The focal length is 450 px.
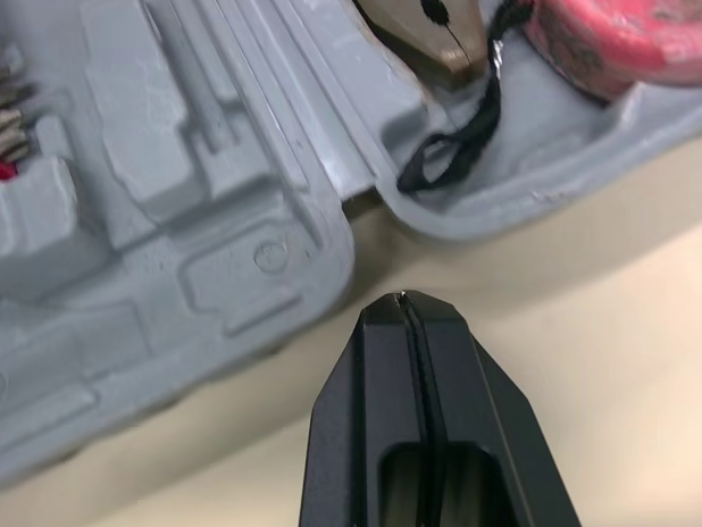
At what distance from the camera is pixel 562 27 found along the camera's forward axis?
0.10 meters

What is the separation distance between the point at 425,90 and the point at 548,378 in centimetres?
6.9

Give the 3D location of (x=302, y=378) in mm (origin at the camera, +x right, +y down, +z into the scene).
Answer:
(-10, 25, 97)

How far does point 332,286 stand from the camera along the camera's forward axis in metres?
0.08

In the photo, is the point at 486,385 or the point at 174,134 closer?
the point at 486,385

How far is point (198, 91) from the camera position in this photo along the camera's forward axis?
109 mm

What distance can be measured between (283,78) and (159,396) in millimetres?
72

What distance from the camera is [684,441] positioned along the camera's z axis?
8.4 cm

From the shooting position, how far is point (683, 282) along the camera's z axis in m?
0.09

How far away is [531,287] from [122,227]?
0.09 metres

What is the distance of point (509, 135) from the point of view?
10.1cm

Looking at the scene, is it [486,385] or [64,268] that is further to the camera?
[64,268]

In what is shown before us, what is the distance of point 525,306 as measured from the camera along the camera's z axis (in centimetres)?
9.6

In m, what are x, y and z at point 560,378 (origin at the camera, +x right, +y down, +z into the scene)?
(0.043, 0.024, 0.090)

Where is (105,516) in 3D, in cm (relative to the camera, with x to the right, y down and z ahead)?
(-5.2, 5.3, 9.4)

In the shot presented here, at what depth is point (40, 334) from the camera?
10.1 cm

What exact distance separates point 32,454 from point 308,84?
0.304 ft

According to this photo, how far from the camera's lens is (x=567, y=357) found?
92 millimetres

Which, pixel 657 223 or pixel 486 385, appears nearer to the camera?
pixel 486 385

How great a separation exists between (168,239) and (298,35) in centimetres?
5.6
